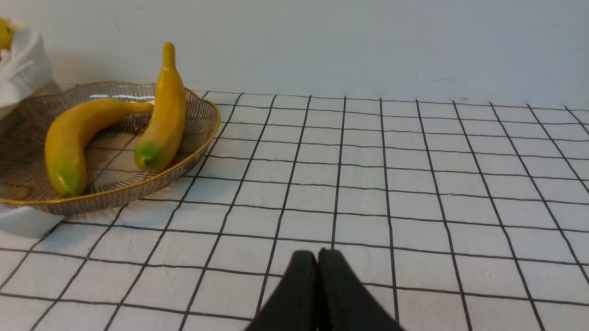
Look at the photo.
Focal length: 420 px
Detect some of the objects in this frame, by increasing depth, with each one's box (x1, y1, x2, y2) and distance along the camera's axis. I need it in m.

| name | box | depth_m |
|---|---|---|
| yellow banana | [134, 42, 186, 171] | 0.405 |
| yellow banana | [45, 98, 153, 197] | 0.408 |
| brown wicker basket | [0, 82, 220, 215] | 0.412 |
| white cloth | [0, 20, 64, 238] | 0.443 |

